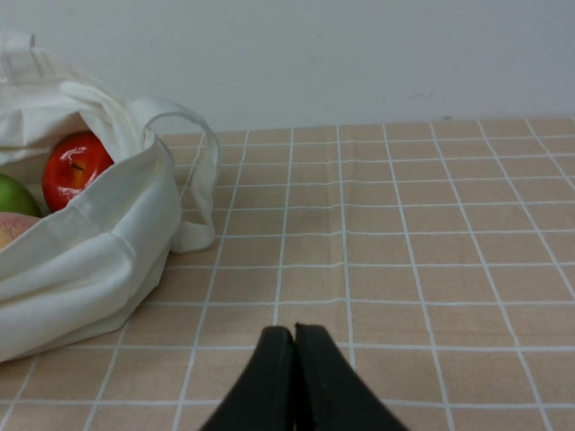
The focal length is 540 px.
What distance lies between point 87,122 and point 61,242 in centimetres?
12.5

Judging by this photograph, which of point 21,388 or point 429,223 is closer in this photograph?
point 21,388

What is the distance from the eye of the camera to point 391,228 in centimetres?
43.2

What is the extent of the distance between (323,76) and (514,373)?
14.11 inches

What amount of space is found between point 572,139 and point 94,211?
0.48 metres

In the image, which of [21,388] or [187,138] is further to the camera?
[187,138]

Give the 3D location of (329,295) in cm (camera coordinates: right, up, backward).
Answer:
(2.8, -5.4, -36.8)

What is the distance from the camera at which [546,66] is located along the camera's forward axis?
56.5 cm

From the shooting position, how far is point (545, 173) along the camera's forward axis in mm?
502

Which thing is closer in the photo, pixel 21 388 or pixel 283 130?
pixel 21 388

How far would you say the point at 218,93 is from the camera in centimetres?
58.3

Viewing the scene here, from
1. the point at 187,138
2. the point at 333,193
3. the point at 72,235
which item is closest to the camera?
the point at 72,235

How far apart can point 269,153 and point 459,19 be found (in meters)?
0.22

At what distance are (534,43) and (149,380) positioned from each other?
483 millimetres

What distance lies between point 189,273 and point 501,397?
0.692 feet

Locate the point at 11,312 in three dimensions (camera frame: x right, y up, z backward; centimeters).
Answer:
(-14.3, -5.1, -27.8)

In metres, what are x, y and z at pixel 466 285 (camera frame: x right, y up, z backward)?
(0.123, -0.048, -0.379)

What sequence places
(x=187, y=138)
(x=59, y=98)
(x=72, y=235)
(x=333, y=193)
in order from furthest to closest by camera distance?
(x=187, y=138)
(x=333, y=193)
(x=59, y=98)
(x=72, y=235)

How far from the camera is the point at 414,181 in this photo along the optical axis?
0.49m

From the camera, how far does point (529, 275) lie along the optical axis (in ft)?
1.28

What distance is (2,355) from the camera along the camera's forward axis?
11.18 inches

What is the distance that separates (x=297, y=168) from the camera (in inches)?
19.93

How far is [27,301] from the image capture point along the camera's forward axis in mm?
281
